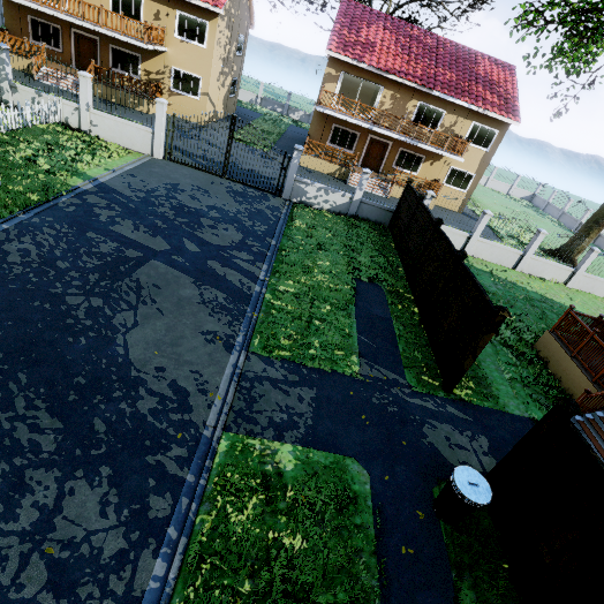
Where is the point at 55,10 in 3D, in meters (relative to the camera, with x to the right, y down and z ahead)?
(-13.96, -16.51, 21.95)

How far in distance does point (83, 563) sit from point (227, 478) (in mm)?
2062

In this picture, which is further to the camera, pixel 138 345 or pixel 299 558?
pixel 138 345

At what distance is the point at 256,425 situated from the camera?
692cm

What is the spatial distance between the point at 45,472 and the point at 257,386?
3.72 meters

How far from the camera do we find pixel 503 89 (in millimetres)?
25562

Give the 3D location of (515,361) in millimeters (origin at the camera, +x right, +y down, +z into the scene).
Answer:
(6705, 1870, 11300)

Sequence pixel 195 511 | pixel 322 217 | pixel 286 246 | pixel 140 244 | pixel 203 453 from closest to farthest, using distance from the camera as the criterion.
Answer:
pixel 195 511, pixel 203 453, pixel 140 244, pixel 286 246, pixel 322 217

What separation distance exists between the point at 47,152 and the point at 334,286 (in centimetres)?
1229

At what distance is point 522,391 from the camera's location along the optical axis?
10.0 metres

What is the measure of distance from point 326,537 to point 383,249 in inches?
498

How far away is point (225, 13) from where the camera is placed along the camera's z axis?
24.6m

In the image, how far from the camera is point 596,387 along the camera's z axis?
9819 millimetres

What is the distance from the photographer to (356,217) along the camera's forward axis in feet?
61.6

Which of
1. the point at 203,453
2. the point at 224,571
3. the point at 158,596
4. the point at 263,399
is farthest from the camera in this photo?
the point at 263,399

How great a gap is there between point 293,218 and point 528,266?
1306 centimetres

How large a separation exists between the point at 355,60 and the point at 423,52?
5670mm

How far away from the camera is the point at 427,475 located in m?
6.93

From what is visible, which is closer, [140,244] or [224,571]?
[224,571]

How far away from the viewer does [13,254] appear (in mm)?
9100

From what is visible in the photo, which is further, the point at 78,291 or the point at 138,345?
the point at 78,291

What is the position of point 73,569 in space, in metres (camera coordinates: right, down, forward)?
(-2.79, 3.28, 4.48)

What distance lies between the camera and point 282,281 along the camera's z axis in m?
11.5
